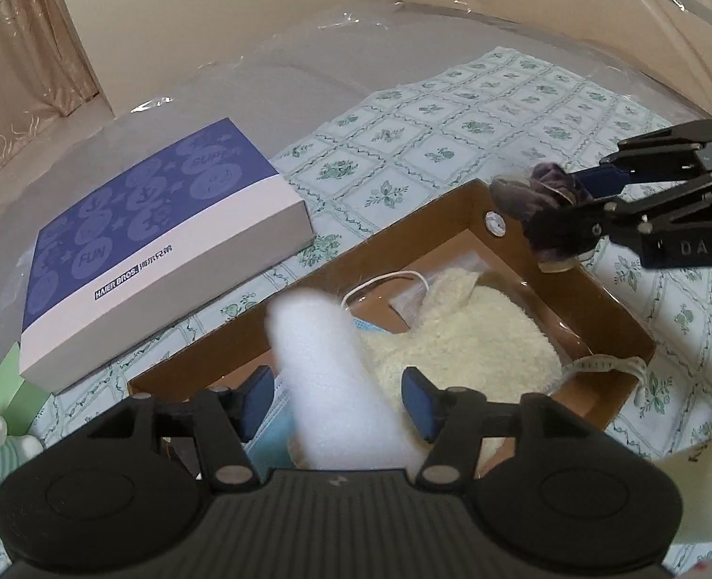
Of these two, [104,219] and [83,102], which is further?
[83,102]

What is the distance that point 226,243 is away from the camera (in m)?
0.295

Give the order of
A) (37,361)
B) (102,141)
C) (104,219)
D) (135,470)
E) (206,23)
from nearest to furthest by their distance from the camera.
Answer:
(135,470)
(37,361)
(104,219)
(102,141)
(206,23)

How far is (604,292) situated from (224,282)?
32.7cm

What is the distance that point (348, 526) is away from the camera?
4.8 cm

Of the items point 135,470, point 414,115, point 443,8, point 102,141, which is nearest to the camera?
point 135,470

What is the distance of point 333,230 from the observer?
1.177 feet

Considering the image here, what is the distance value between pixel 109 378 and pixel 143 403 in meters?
0.289

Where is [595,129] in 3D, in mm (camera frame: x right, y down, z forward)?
(414, -270, 455)

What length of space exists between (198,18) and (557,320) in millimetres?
1144

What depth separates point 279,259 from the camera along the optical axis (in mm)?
341

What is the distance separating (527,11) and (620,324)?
3.970 ft

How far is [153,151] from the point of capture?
541mm

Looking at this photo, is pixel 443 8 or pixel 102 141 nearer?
pixel 102 141

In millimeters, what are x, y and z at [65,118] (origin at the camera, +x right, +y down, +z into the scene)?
(-1263, -755, 1013)

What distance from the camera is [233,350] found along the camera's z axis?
0.842 ft

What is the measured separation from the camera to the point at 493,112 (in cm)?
47.4

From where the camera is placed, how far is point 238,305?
0.319m

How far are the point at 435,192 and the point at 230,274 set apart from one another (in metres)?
0.233

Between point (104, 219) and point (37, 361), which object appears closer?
point (37, 361)

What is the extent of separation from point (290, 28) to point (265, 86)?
51.3 cm

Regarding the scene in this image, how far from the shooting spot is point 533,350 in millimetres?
195

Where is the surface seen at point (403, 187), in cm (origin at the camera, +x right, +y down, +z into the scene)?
(5.4, -11.4, 38.5)
